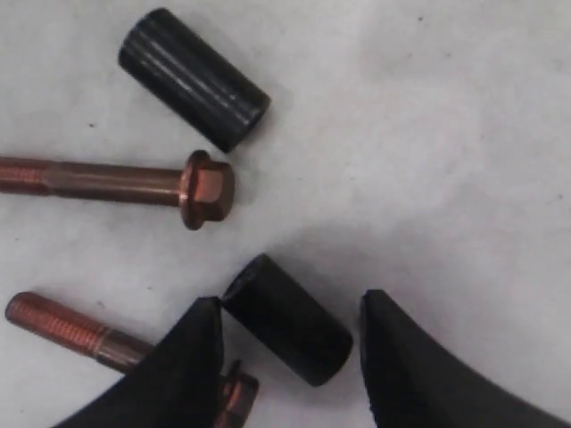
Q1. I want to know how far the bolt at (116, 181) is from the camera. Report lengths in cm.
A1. ~11.4 cm.

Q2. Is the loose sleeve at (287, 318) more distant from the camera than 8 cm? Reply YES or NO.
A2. YES.

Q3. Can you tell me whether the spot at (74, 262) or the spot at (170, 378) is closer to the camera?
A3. The spot at (170, 378).

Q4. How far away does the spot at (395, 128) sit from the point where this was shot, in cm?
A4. ~11.5 cm.

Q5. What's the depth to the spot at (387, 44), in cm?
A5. ~11.2 cm.

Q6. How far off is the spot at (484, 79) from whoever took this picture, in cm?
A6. ~11.1 cm.

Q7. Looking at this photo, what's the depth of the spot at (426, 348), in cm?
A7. ~8.8 cm.

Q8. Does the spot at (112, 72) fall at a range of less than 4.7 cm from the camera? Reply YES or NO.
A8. NO.

